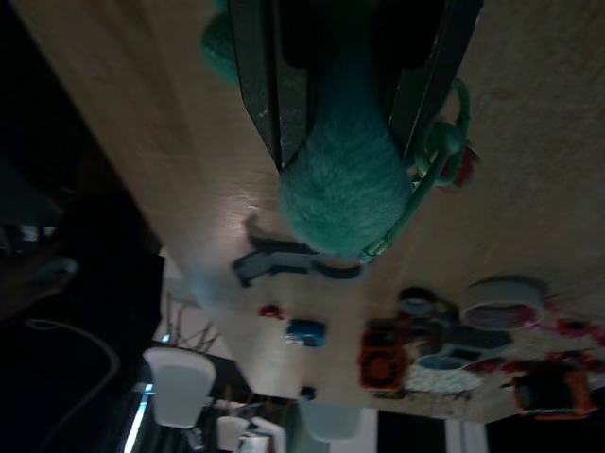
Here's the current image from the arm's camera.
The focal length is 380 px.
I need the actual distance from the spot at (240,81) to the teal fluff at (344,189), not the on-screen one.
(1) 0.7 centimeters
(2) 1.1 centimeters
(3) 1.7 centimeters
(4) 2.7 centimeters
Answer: 4
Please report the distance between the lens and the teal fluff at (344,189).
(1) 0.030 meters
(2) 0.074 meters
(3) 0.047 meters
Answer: 2
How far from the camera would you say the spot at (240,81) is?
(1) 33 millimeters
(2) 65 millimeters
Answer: 2
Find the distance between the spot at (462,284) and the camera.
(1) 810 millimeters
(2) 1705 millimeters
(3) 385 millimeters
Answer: 3
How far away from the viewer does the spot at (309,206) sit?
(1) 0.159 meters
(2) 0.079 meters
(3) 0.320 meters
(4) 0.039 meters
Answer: 2
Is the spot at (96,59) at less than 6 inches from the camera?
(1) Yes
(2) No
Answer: 2
